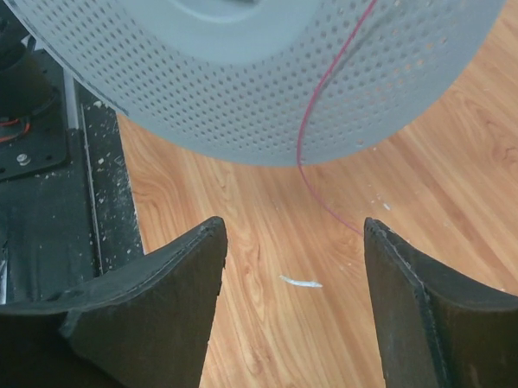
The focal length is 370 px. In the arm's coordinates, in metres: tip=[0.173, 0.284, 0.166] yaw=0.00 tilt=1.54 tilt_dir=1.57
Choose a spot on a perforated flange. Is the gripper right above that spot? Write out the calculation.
Perforated flange: pixel (249, 73)
Where the gripper would land: (295, 337)
Offset right in the image ≈ -0.019 m
Offset up in the image ≈ 0.050 m
Image right, in the arm's axes = (cos(yaw), sin(yaw)) = (cos(0.00), sin(0.00)) = (1.000, 0.000)
Image up, in the arm's axes = (-sin(yaw), cos(yaw)) = (0.000, 1.000)
Move = offset right × image right + offset up × image up = -0.019 × (1.000, 0.000) + 0.050 × (0.000, 1.000) = (-0.019, 0.050) m
Goal = tip + move = (0.173, 0.284) + (-0.019, 0.050) = (0.154, 0.334) m
Length of the move = √((-0.019)² + 0.050²) = 0.053 m
Lined up (within 0.02 m)? 0.053 ≥ 0.02, so no
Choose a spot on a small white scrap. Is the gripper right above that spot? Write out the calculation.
Small white scrap: pixel (301, 283)
Where the gripper would land: (295, 337)
Offset right in the image ≈ 0.004 m
Offset up in the image ≈ 0.041 m
Image right, in the arm's axes = (cos(yaw), sin(yaw)) = (cos(0.00), sin(0.00)) = (1.000, 0.000)
Image up, in the arm's axes = (-sin(yaw), cos(yaw)) = (0.000, 1.000)
Move = offset right × image right + offset up × image up = 0.004 × (1.000, 0.000) + 0.041 × (0.000, 1.000) = (0.004, 0.041) m
Goal = tip + move = (0.173, 0.284) + (0.004, 0.041) = (0.177, 0.325) m
Length of the move = √(0.004² + 0.041²) = 0.041 m
Lined up (within 0.02 m)? 0.041 ≥ 0.02, so no
